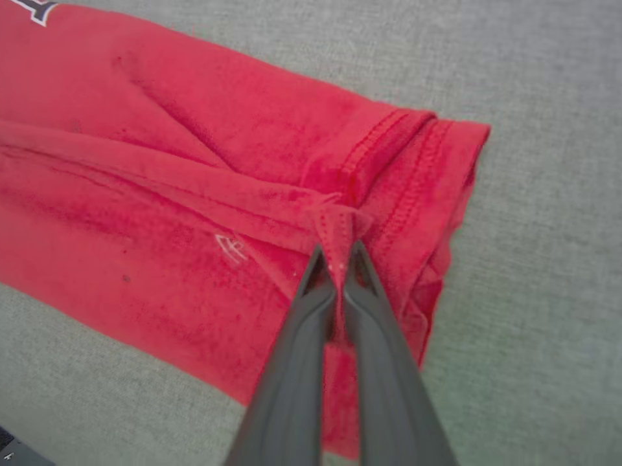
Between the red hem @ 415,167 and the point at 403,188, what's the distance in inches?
0.4 inches
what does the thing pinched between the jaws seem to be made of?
It looks like a soft, fleecy or knit fabric.
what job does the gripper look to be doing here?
grasping or folding cloth
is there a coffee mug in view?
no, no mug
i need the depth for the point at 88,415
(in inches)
5.8 inches
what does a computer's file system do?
It organizes how data is stored, named and retrieved on a drive.
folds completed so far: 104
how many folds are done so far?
104 folds
